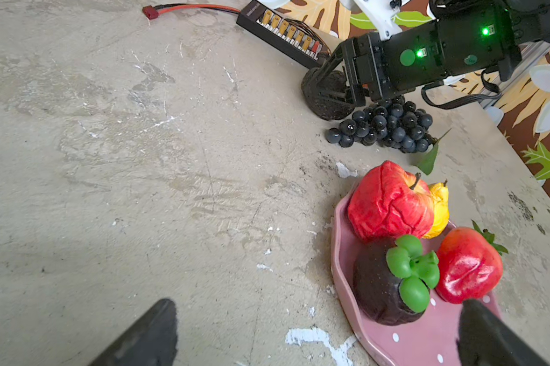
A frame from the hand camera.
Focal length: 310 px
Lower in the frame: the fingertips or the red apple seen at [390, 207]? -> the fingertips
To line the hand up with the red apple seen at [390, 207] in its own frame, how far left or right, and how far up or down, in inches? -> right 2.4 in and down 3.1 in
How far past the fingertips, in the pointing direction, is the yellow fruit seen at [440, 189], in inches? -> 7.8 in
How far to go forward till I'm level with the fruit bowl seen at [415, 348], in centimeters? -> 9.5 cm
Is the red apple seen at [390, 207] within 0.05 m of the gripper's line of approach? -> no
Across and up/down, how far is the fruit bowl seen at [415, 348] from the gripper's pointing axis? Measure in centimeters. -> right 8.0 cm and down 17.0 cm
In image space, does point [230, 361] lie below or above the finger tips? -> below
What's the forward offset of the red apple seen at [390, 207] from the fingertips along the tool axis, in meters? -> 0.151 m
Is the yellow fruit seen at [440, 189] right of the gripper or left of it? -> right
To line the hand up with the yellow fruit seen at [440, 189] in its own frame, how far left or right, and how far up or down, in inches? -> right 4.8 in and down 3.7 in
